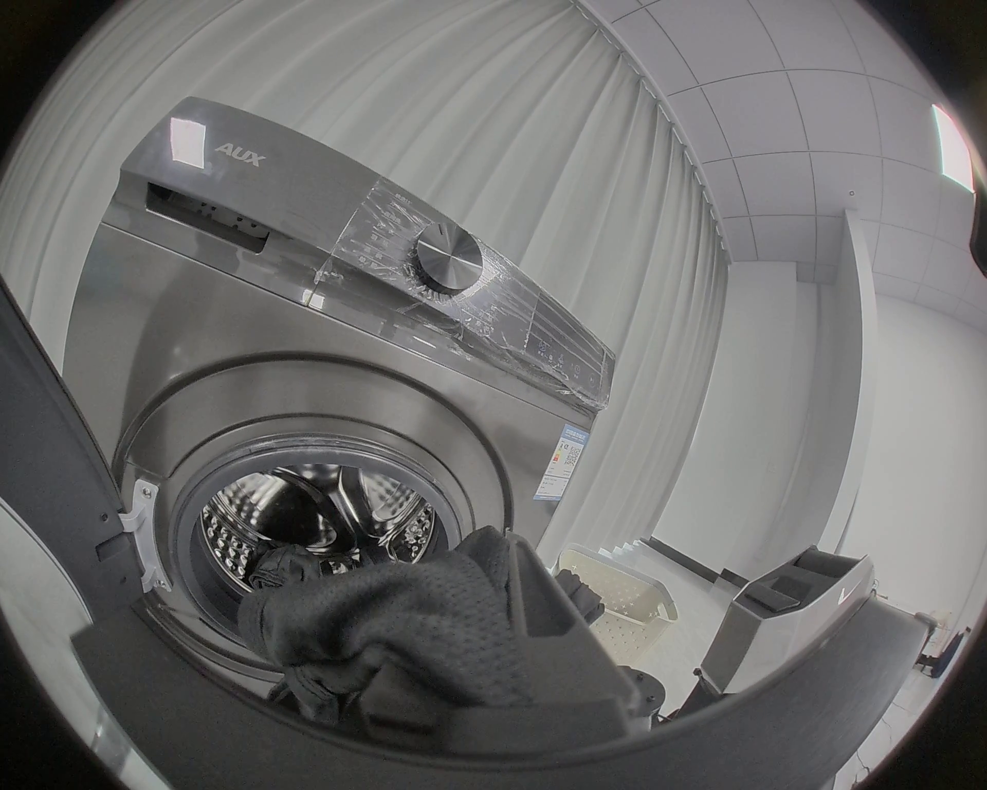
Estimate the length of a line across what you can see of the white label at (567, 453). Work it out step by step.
Physical span ≈ 11.1 cm
Endpoints: (547, 500), (578, 428)
Span in the image = √((578 − 547)² + (500 − 428)²) = 78 px
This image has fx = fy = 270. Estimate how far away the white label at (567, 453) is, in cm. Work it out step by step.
Distance from the camera = focal length × physical span ÷ span in the image = 270 × 11.1 ÷ 78 = 38.4 cm
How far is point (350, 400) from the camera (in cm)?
20.4
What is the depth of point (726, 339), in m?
1.944
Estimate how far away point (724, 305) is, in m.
1.975
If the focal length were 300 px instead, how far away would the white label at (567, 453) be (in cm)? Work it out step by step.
Distance from the camera = focal length × physical span ÷ span in the image = 300 × 11.1 ÷ 78 = 42.7 cm
